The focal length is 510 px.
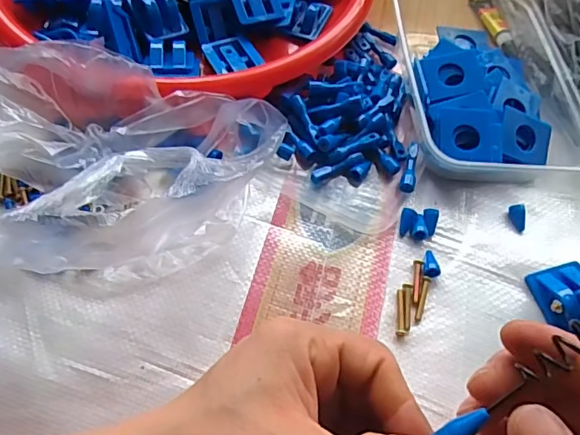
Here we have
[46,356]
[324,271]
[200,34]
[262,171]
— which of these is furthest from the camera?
[200,34]

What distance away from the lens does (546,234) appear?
0.329 metres

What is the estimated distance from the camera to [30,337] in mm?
262

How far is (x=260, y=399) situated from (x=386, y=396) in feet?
0.177

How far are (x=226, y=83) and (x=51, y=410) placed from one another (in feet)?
0.697

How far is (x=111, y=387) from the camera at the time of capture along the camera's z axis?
0.255 meters

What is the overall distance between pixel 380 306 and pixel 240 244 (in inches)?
3.46

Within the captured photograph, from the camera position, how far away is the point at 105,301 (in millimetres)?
279

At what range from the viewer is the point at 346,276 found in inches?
11.86

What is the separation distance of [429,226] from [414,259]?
0.080 ft

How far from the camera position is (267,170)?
1.106 feet

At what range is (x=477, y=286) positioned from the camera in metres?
0.305

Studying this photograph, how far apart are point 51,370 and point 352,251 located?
0.576 feet

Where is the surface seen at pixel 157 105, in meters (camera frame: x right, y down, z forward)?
(-0.080, -0.068, 0.302)

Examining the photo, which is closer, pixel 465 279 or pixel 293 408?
pixel 293 408

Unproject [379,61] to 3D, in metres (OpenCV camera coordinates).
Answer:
(0.068, -0.118, 0.385)

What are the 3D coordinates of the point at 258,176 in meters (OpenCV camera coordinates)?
(-0.021, -0.027, 0.331)

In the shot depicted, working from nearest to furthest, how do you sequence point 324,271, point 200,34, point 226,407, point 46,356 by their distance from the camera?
point 226,407 → point 46,356 → point 324,271 → point 200,34

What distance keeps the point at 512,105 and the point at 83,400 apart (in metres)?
0.319

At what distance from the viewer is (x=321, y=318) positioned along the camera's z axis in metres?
0.287

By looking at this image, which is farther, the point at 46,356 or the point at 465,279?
the point at 465,279

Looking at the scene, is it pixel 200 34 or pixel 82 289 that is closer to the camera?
pixel 82 289

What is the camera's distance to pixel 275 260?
0.990 ft
